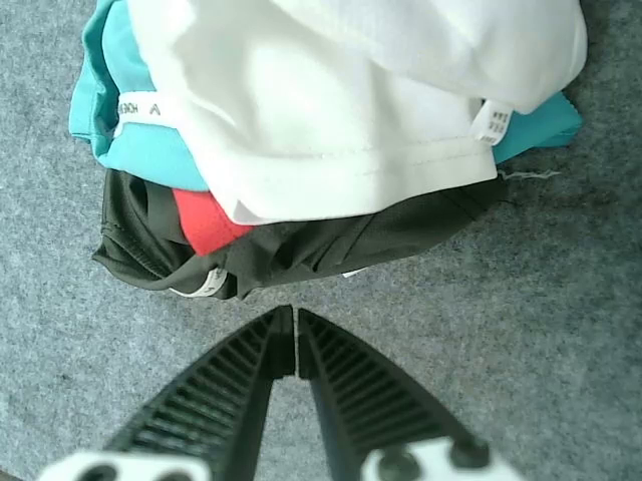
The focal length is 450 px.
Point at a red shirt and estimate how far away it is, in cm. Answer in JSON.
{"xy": [206, 220], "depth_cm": 12.7}
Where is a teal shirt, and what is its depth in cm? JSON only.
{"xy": [131, 141], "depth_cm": 16.0}
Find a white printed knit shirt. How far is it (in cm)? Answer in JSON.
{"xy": [331, 91], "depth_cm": 11.6}
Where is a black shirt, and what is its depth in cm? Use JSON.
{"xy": [331, 246], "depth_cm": 20.6}
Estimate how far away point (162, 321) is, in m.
0.257
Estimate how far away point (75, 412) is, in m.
0.275
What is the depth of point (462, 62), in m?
0.105
